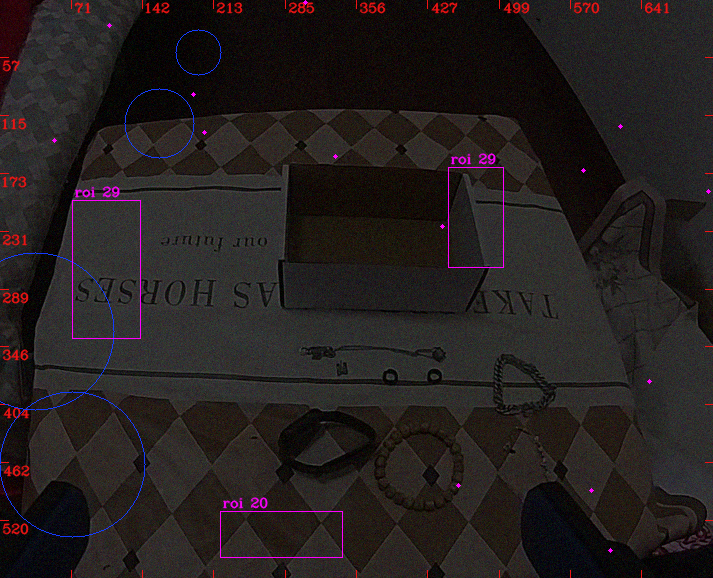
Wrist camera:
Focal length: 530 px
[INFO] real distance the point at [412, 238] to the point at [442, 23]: 1523 mm
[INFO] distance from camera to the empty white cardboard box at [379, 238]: 542 mm
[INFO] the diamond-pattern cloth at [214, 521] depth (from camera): 370 mm
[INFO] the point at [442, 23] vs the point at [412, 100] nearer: the point at [412, 100]
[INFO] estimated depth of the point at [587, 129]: 1370 mm
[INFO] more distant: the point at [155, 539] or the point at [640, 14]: the point at [640, 14]
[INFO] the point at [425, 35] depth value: 1660 mm
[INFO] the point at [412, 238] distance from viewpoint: 545 mm
